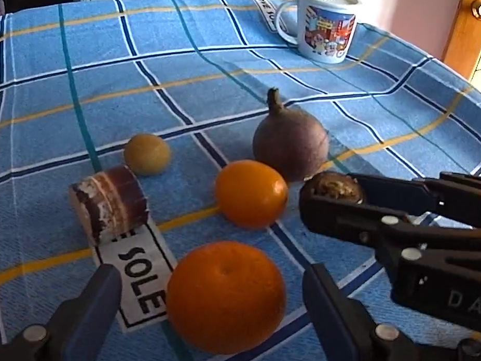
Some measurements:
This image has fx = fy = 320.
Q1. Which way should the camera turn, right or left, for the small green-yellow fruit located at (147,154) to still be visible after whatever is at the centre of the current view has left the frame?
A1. left

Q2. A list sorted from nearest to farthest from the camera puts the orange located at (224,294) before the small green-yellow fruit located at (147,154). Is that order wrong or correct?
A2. correct

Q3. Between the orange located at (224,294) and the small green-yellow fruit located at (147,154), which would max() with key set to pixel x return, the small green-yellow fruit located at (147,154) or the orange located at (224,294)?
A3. the orange

